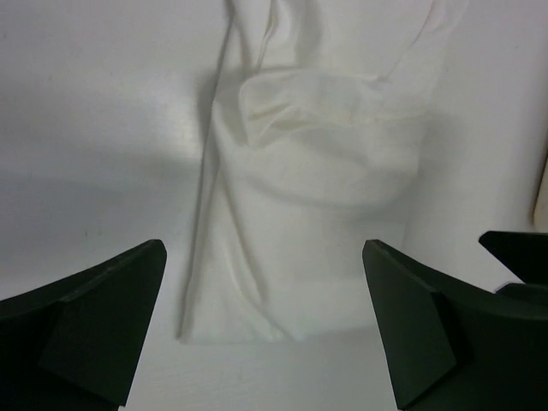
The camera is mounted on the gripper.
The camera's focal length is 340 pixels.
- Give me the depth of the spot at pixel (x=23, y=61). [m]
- ~0.176 m
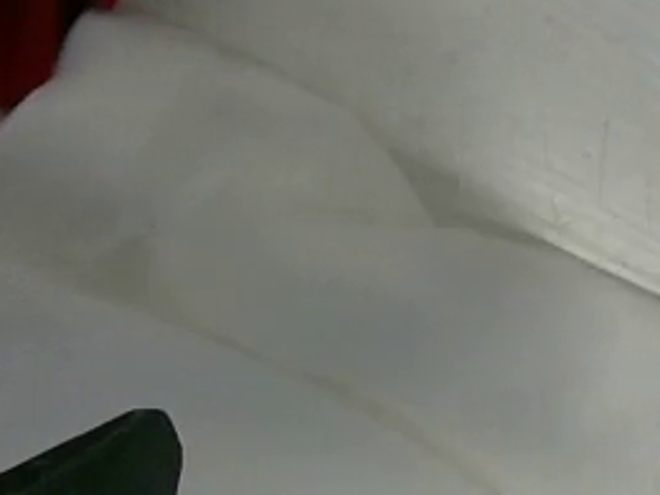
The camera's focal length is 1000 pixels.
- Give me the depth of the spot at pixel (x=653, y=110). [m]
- ~0.212 m
